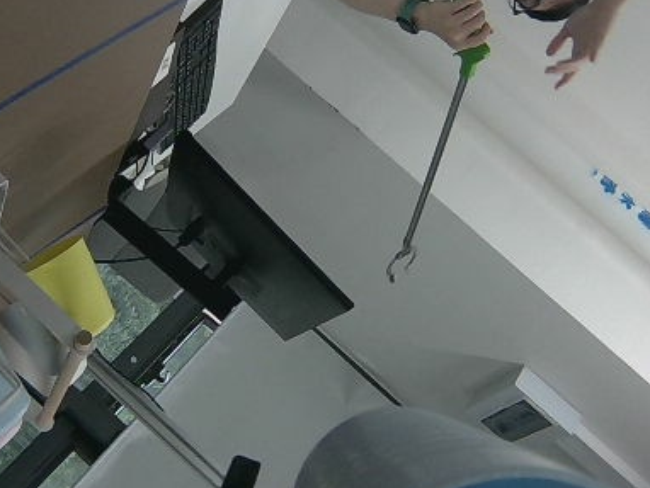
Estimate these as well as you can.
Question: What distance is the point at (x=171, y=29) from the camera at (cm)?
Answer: 79.4 centimeters.

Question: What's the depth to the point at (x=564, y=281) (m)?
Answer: 2.471 meters.

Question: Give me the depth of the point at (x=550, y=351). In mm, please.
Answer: 2563 millimeters.

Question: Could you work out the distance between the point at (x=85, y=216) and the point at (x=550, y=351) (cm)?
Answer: 186.6 centimeters.

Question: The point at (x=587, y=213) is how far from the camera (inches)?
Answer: 102.4 inches.

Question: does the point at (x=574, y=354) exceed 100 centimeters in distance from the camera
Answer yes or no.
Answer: Yes.

